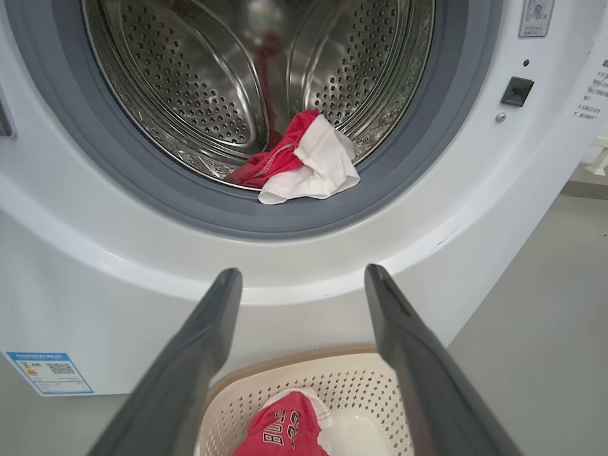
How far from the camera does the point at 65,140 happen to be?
0.707ft

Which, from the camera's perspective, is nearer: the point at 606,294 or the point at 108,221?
the point at 108,221

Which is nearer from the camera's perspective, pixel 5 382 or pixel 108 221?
pixel 108 221

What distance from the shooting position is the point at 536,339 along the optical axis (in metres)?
0.607

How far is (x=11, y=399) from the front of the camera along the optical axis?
0.405m

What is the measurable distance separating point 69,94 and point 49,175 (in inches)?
2.65

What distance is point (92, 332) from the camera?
321 millimetres

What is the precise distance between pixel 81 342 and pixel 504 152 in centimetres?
46.2

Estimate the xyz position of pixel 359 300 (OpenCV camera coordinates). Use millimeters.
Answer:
(64, 84, 357)

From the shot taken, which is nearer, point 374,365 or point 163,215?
point 163,215

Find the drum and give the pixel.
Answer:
(193,82)

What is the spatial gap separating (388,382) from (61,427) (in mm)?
426

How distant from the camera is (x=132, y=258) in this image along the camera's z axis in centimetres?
28.8

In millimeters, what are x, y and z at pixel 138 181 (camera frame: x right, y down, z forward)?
(-130, -36, 243)

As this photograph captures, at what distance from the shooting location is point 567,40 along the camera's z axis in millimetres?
216

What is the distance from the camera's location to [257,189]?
1.088ft

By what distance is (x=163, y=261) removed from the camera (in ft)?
0.975

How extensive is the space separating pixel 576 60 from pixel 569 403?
1.881 ft
